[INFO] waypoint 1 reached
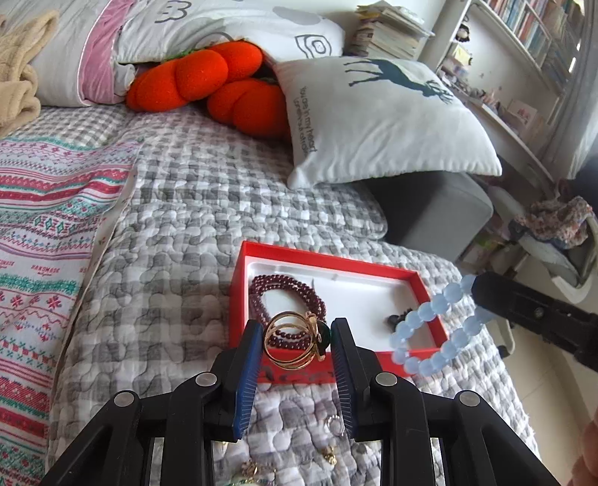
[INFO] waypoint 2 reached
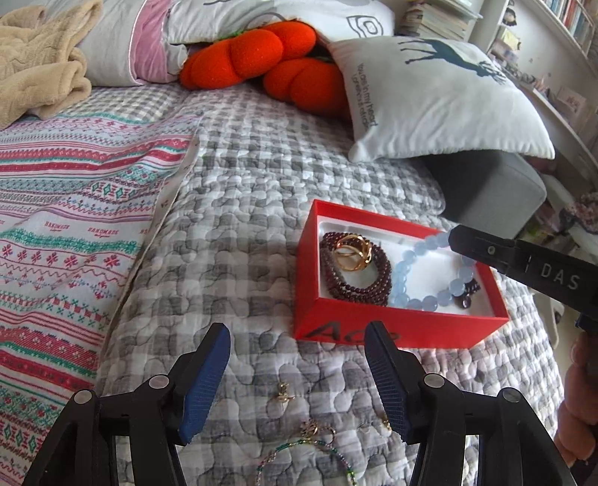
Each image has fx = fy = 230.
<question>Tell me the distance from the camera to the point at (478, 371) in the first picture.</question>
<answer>Approximately 27.3 centimeters.</answer>
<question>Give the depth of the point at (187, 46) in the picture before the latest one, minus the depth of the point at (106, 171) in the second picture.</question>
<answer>20.5 centimeters.</answer>
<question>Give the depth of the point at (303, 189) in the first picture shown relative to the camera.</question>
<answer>Approximately 46.1 centimeters.</answer>
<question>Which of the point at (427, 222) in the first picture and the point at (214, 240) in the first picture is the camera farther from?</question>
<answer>The point at (427, 222) in the first picture.</answer>
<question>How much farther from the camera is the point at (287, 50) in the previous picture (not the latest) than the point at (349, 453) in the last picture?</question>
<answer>44.4 centimeters.</answer>
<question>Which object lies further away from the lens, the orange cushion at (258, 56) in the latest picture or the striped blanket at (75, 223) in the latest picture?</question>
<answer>The orange cushion.</answer>
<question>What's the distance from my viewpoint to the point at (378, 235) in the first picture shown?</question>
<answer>Approximately 46.3 centimeters.</answer>
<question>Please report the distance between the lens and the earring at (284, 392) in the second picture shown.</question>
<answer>Approximately 16.4 centimeters.</answer>
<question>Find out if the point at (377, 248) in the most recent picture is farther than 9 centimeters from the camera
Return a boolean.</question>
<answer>True</answer>
